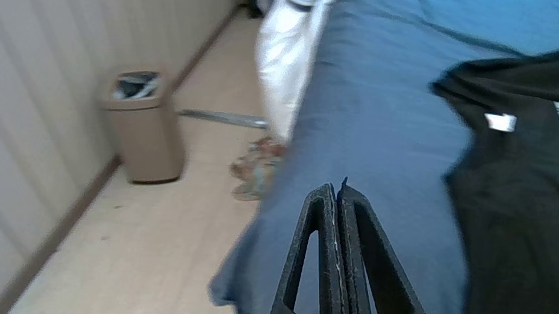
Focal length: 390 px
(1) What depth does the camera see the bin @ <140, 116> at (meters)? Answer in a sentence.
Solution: The range from the camera to the bin @ <140, 116> is 1.190 meters.
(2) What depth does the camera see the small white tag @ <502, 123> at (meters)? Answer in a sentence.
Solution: The range from the camera to the small white tag @ <502, 123> is 0.460 meters.
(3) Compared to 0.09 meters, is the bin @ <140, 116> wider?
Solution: yes
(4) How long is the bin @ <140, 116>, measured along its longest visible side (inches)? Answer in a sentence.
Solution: The real-world length of the bin @ <140, 116> comes to approximately 14.7 inches.
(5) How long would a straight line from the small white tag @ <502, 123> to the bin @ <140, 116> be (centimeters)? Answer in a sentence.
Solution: Taking depth into account, the small white tag @ <502, 123> and the bin @ <140, 116> are 104.5 centimeters apart.
